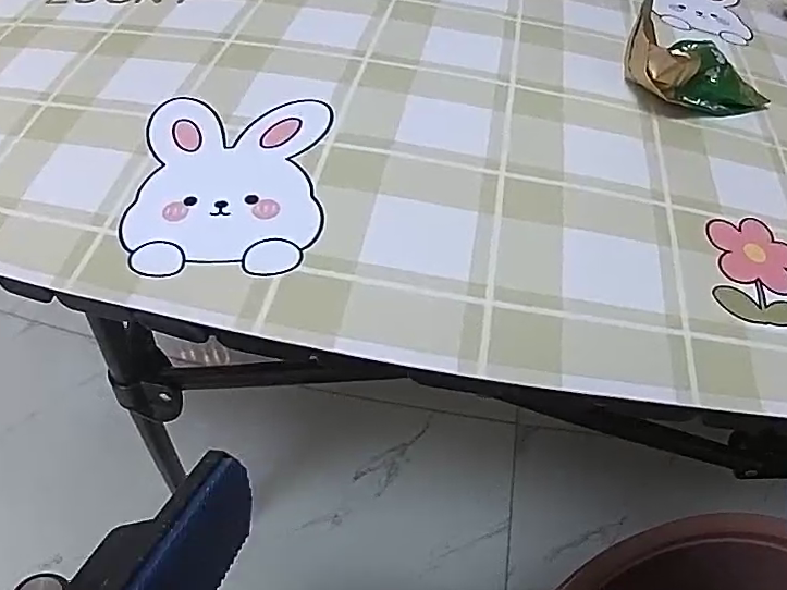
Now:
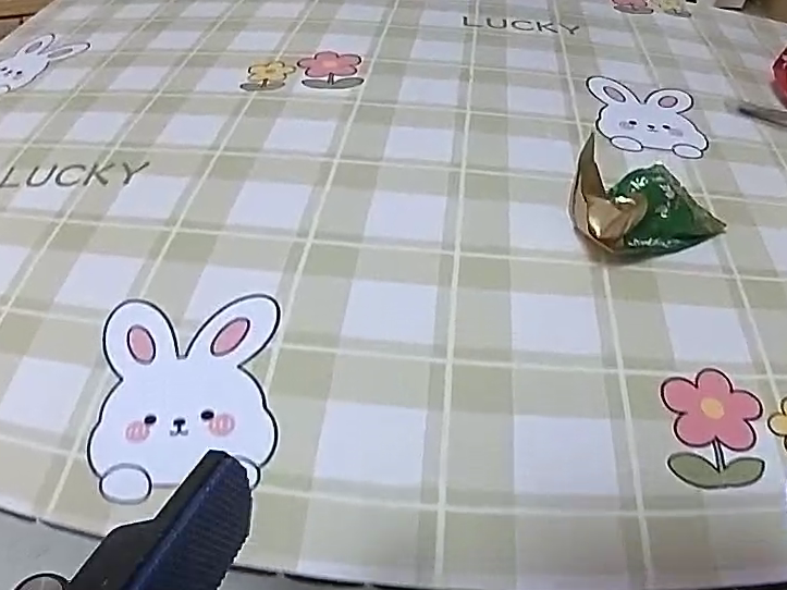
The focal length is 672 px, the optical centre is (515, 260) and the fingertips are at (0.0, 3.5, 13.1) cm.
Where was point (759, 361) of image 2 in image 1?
out of view
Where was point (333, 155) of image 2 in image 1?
out of view
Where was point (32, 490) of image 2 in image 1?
[55, 263]
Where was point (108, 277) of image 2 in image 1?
[156, 77]
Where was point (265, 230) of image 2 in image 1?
[321, 47]
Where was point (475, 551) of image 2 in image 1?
[520, 348]
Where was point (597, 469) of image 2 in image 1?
[644, 288]
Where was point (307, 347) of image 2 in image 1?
[359, 148]
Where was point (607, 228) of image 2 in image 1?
[662, 75]
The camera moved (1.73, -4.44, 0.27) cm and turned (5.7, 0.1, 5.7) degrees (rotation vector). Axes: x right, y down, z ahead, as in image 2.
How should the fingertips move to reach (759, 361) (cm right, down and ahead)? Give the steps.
In image 1: out of view, so can't triangulate
Estimated depth ~ 26.7 cm
Right of the camera ~ 10.3 cm
Down from the camera ~ 4.3 cm
From the fingertips = (right, down, depth) - fingertips = (10.3, 4.3, 26.7) - (0.0, 3.5, 13.1) = (10.3, 0.8, 13.6) cm
Is that point where the fingertips would close? no
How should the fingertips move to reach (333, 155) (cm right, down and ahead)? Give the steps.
In image 1: out of view, so can't triangulate
Estimated depth ~ 33.7 cm
Right of the camera ~ -9.4 cm
Down from the camera ~ -5.4 cm
From the fingertips = (right, down, depth) - fingertips = (-9.4, -5.4, 33.7) - (0.0, 3.5, 13.1) = (-9.4, -8.9, 20.6) cm
Is that point where the fingertips would close? no
